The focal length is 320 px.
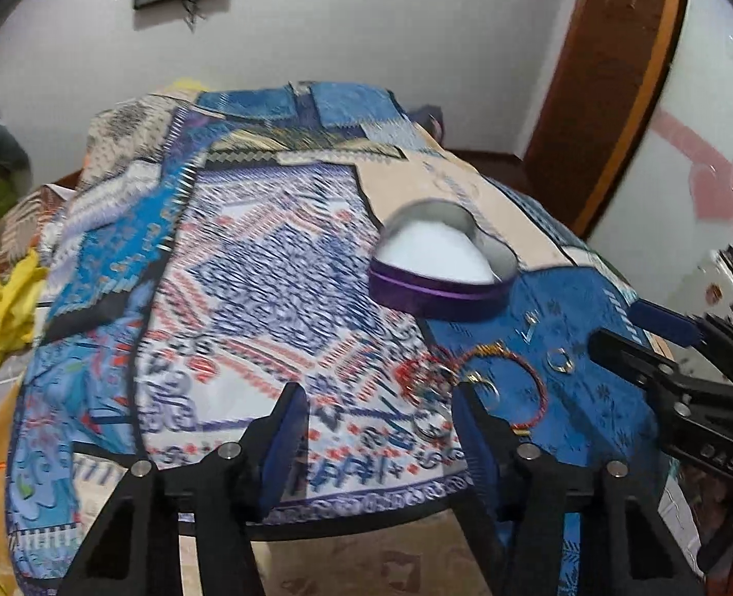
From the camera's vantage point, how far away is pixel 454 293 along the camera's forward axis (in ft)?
0.61

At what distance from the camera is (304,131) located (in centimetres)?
36.7

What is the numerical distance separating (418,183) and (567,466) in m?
0.31

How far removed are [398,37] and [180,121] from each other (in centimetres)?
124.4

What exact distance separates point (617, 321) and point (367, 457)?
0.763 feet

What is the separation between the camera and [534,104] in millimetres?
1638

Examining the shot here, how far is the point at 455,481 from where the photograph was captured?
125mm

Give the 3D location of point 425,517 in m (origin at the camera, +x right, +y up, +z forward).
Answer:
(0.024, -0.091, 0.107)

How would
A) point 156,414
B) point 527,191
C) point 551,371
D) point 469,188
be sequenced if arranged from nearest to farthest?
point 156,414
point 551,371
point 469,188
point 527,191

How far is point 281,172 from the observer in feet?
0.99

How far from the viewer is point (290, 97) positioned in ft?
2.23

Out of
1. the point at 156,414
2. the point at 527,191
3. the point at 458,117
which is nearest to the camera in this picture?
the point at 156,414

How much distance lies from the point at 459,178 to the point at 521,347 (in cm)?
23.4

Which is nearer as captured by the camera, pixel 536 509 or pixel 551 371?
pixel 536 509

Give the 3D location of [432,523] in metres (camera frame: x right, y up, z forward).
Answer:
(0.027, -0.094, 0.105)

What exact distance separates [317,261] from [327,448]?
146 millimetres

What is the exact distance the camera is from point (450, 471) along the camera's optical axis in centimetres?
12.9

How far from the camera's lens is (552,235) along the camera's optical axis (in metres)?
0.28

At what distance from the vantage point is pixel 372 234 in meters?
0.26

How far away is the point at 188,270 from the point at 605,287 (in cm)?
33.8

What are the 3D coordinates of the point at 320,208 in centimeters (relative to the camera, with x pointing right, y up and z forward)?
(-4.3, 8.3, 28.4)

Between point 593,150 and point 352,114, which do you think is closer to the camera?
point 352,114

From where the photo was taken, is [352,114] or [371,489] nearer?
[371,489]
